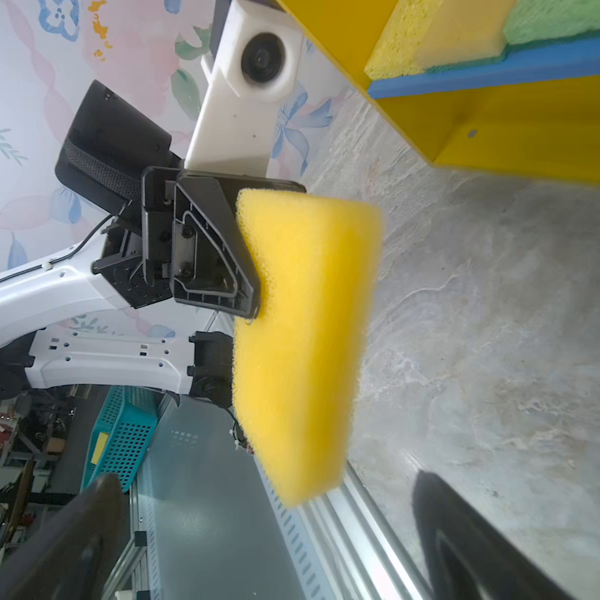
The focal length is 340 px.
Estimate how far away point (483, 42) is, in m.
0.22
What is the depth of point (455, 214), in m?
0.38
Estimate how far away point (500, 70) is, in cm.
22.8
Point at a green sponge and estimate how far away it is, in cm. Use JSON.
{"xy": [540, 19], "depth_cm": 19.5}
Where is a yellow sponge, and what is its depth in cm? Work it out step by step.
Pixel: (314, 240)
Endpoints: (302, 501), (310, 196)
Span in pixels = √((310 - 302)² + (501 - 196)²) = 305 px
Actual span ≈ 10.2 cm
Distance from the camera = focal length × actual span / span in pixels = 340 × 10.2 / 305 = 11.4 cm
